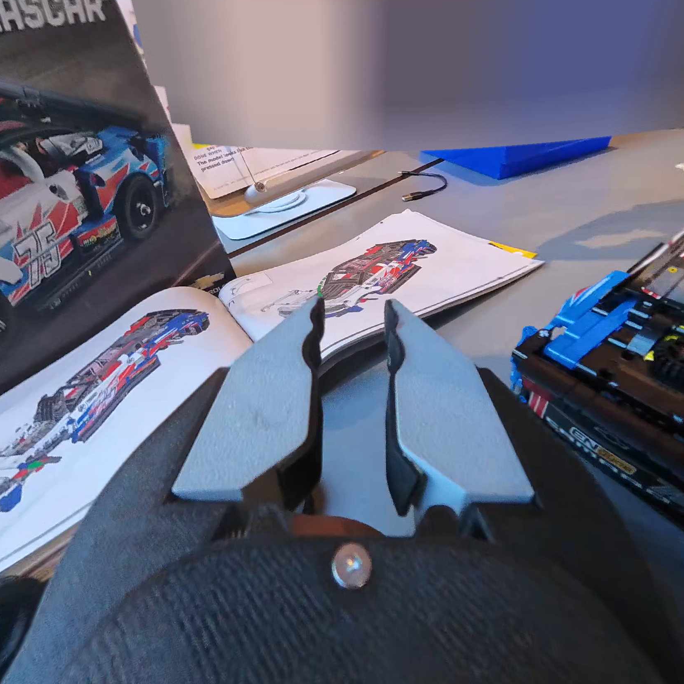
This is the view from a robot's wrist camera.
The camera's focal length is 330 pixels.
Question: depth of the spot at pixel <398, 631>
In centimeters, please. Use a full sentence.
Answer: The spot at pixel <398, 631> appears at a camera distance of 4.4 centimeters.

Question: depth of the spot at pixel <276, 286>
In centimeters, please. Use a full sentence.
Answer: The spot at pixel <276, 286> appears at a camera distance of 34.1 centimeters.

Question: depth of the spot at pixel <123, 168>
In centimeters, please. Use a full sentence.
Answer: The spot at pixel <123, 168> appears at a camera distance of 27.7 centimeters.

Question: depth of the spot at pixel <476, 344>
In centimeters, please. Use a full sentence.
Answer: The spot at pixel <476, 344> appears at a camera distance of 24.3 centimeters.

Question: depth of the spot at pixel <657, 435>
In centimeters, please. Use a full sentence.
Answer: The spot at pixel <657, 435> appears at a camera distance of 12.4 centimeters.

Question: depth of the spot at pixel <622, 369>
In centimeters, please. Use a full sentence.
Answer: The spot at pixel <622, 369> appears at a camera distance of 14.7 centimeters.

